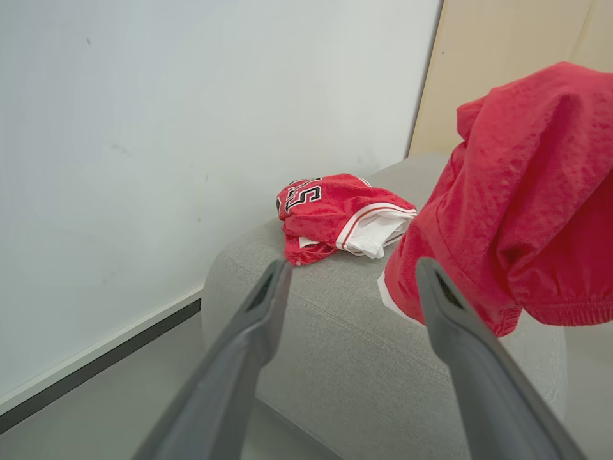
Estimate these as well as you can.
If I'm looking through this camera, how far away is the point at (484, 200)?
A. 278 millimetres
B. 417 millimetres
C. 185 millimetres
C
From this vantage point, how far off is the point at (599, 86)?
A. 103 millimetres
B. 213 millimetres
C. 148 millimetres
C
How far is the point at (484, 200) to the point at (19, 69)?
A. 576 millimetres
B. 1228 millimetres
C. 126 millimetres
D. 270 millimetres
A
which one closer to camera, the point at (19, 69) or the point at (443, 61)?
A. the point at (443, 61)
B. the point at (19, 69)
B
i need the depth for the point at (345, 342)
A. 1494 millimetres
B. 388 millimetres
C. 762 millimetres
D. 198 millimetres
B
